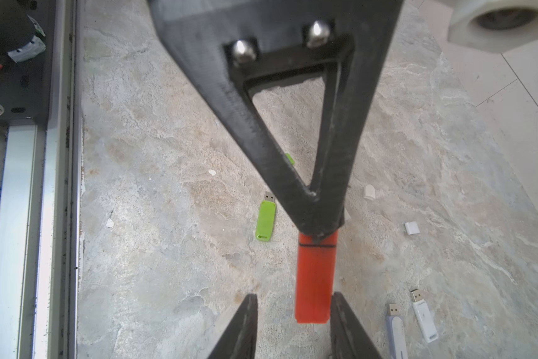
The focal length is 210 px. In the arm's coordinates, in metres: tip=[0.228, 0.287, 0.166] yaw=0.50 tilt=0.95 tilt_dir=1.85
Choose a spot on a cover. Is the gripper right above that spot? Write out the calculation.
Cover: pixel (315, 282)
Going straight down, the gripper lands at: (293, 301)
Error right in the picture ≈ 0.007 m
Error up in the picture ≈ 0.007 m
Picture right, in the arm's axes = (cos(yaw), sin(yaw)) = (cos(0.50), sin(0.50)) = (0.878, 0.479)
Picture up, in the arm's axes = (-sin(yaw), cos(yaw)) = (-0.479, 0.878)
Move = error right × picture right + error up × picture up = 0.007 × (0.878, 0.479) + 0.007 × (-0.479, 0.878) = (0.003, 0.009) m
Target = tip + move = (0.228, 0.287) + (0.003, 0.009) = (0.231, 0.296) m
Length of the move = √(0.003² + 0.009²) = 0.009 m
Lined up (within 0.02 m)? 0.009 < 0.02, so yes
